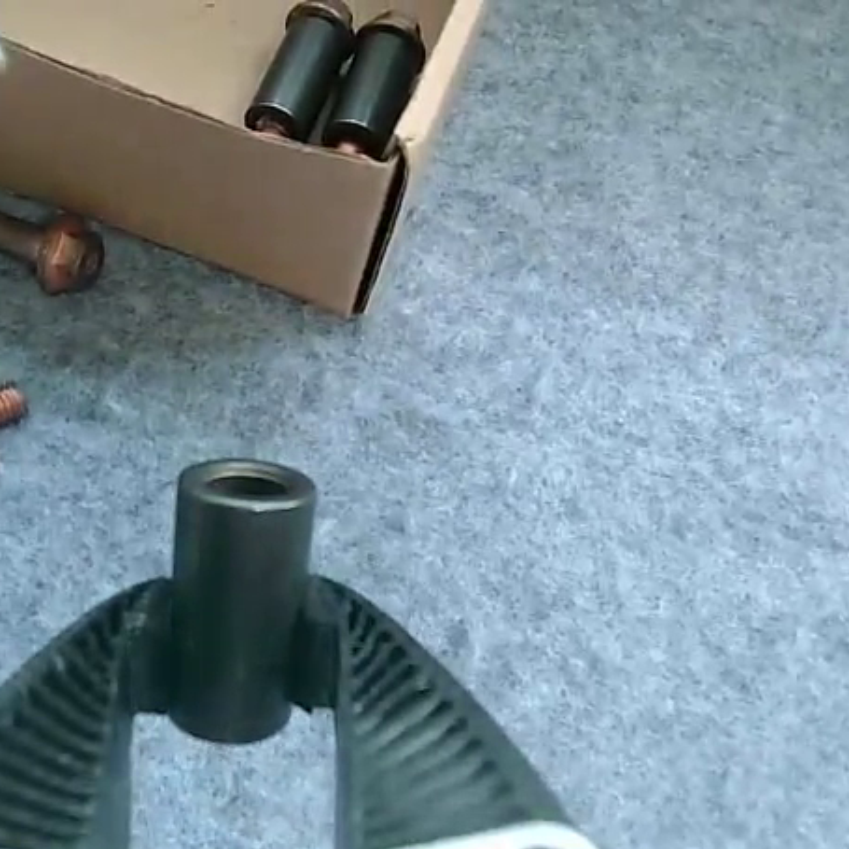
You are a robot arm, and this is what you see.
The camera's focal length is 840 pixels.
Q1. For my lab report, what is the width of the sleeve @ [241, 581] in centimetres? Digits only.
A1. 1.8

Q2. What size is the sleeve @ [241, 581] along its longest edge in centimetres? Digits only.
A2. 4.0

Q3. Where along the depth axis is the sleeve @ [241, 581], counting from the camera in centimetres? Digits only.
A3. 11.1

